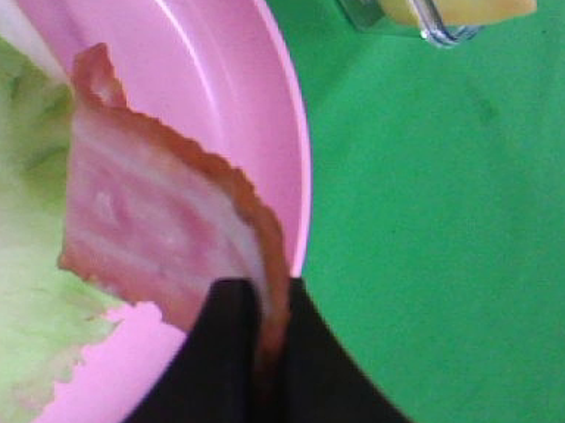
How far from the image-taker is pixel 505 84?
0.995 feet

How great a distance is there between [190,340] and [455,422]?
0.246 meters

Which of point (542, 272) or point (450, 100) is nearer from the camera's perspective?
point (450, 100)

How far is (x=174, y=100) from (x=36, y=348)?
8.2 cm

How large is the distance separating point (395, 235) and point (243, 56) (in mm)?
104

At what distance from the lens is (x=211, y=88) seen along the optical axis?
0.737 ft

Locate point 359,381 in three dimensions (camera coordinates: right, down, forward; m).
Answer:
(0.009, 0.020, 0.088)

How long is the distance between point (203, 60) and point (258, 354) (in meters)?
0.137

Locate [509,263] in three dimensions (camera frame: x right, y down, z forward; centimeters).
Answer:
(9.7, 2.2, 32.0)

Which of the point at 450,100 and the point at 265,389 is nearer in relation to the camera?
the point at 265,389

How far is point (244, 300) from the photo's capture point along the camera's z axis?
0.109m

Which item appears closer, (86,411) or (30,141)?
(30,141)

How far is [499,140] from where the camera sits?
30.6cm

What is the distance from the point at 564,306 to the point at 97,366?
0.712ft

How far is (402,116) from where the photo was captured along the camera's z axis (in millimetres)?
279

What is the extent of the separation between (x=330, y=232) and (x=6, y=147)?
0.127 metres

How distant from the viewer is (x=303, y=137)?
0.221 meters

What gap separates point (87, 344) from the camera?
0.202 meters

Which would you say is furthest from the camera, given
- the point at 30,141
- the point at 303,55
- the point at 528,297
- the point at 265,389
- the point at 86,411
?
the point at 528,297

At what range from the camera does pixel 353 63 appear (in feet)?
0.865

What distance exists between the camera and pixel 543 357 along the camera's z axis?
0.340 metres

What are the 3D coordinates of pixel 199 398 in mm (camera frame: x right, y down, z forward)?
(-9, 21, 84)

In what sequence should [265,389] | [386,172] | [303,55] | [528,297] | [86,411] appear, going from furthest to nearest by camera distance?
[528,297]
[386,172]
[303,55]
[86,411]
[265,389]
